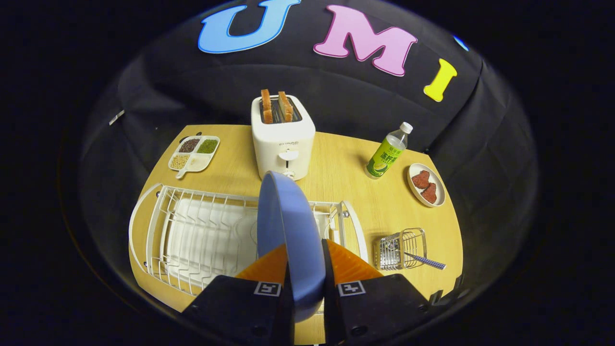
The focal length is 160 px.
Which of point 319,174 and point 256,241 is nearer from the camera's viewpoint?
point 256,241

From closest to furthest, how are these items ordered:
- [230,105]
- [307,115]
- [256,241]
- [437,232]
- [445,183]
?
1. [256,241]
2. [307,115]
3. [437,232]
4. [230,105]
5. [445,183]

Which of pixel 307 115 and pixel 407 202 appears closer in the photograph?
pixel 307 115

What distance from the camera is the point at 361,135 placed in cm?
65.2

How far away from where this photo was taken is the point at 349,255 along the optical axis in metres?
0.11

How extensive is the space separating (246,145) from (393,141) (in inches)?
15.87

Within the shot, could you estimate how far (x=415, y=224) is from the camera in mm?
364

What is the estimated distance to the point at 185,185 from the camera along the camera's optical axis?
311mm

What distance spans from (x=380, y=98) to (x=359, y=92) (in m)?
0.09

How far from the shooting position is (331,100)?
0.49m

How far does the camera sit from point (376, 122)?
1.943 ft

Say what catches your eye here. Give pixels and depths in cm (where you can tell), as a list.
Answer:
- green drink bottle (386, 153): 36.4 cm
- spoon (425, 260): 21.1 cm
- small wire basket (401, 249)
- white toaster (282, 139): 25.6 cm
- white wire dish rack (192, 235)
- blue plate (288, 226)

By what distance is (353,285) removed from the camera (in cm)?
6.4

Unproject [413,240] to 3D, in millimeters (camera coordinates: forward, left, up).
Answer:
(335, -281, -191)

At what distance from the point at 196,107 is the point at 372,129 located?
746mm

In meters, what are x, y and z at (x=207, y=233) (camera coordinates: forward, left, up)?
(0.253, 0.213, -0.128)

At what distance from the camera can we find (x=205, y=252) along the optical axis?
22.8 cm

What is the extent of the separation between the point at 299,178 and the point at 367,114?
429 mm
